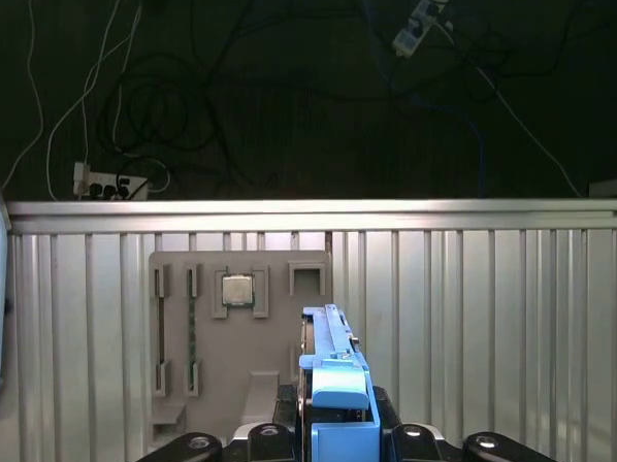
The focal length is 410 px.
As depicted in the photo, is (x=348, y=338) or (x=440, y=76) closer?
(x=348, y=338)

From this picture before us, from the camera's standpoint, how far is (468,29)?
132.5 cm

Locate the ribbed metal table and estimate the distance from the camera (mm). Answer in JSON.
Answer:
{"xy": [478, 331], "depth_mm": 489}

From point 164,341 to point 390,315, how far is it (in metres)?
0.264

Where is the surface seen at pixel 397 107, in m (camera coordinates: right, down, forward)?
(0.288, -0.397, 1.321)

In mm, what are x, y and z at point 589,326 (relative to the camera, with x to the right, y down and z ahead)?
(350, 119, 495)

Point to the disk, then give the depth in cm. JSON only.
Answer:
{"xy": [330, 374], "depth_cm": 13.4}

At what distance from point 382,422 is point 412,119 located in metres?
1.310

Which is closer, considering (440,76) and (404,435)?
(404,435)

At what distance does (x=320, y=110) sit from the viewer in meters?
1.311

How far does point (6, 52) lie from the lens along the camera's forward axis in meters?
1.302

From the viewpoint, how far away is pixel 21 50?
1303 mm

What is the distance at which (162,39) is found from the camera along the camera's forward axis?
130.1cm

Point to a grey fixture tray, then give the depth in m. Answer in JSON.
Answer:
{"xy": [240, 341], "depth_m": 0.465}

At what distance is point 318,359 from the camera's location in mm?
148

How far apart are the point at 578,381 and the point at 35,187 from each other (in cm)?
147.9

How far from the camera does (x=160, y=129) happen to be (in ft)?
4.265

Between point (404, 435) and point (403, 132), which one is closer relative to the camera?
point (404, 435)

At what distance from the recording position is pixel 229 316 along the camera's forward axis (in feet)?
1.527

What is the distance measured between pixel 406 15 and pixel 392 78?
20.4 centimetres
